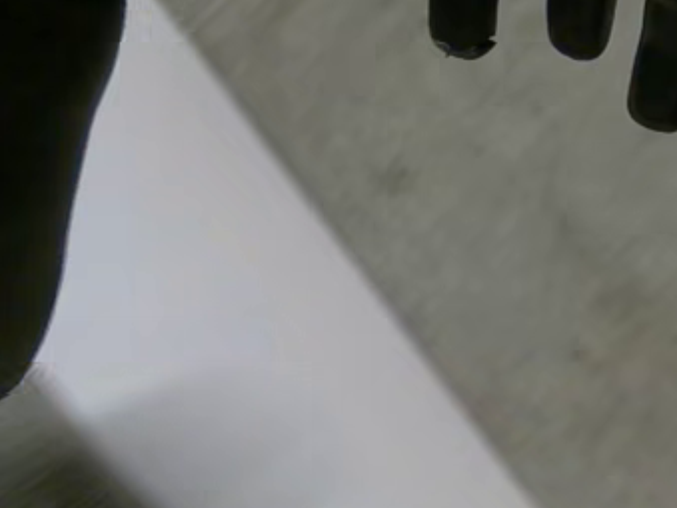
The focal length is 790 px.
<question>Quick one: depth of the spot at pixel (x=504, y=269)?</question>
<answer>approximately 0.614 m</answer>
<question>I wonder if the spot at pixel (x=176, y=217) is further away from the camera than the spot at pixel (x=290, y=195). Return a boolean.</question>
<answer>false</answer>
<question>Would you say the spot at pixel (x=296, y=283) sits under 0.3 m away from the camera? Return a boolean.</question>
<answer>false</answer>
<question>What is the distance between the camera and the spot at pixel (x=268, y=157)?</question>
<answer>approximately 0.666 m</answer>
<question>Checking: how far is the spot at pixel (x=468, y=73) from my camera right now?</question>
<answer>approximately 0.610 m</answer>
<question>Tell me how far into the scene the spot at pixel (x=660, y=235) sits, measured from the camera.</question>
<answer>approximately 0.565 m</answer>
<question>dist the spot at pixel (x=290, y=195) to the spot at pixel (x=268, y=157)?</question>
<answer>approximately 0.038 m</answer>
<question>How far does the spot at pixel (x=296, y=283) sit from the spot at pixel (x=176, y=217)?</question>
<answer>approximately 0.101 m</answer>
